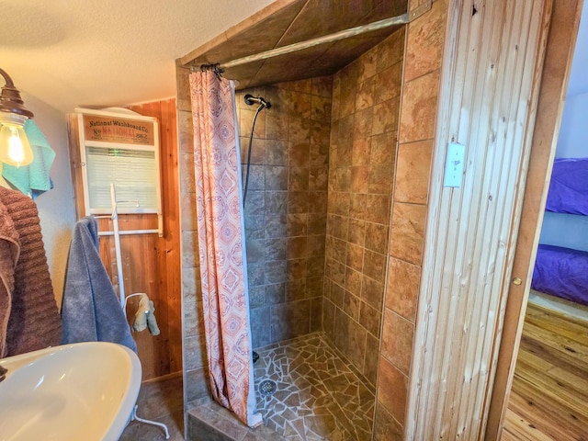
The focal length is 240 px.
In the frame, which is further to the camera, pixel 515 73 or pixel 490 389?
pixel 490 389

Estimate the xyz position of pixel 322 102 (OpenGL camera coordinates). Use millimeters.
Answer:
(234, 988, -1981)

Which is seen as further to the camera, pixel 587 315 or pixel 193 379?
pixel 587 315

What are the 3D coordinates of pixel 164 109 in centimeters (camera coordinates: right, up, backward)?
(-87, 75, -160)

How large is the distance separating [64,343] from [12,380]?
0.45 meters

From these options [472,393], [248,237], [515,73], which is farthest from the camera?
[248,237]

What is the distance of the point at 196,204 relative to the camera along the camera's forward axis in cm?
129

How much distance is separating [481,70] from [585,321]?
3.55m

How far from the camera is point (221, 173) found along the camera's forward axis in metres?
1.24

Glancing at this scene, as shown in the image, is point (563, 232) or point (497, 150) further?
point (563, 232)

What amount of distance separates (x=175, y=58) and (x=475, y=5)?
1.19 metres

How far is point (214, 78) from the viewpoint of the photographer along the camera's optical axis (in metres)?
1.18

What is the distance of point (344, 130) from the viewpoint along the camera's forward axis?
74.8 inches

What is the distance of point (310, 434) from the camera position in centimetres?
134

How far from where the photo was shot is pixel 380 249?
5.22ft

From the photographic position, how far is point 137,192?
157cm

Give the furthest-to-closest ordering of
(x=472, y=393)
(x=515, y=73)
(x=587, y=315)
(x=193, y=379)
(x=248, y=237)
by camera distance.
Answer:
(x=587, y=315) → (x=248, y=237) → (x=193, y=379) → (x=472, y=393) → (x=515, y=73)

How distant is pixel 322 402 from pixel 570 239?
11.8ft

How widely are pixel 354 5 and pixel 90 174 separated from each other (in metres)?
1.70

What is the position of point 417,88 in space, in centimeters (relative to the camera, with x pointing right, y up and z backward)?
(38, 40, -73)

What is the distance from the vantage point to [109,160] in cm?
151

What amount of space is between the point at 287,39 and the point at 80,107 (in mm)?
1332

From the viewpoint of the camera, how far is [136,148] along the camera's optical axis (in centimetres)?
154
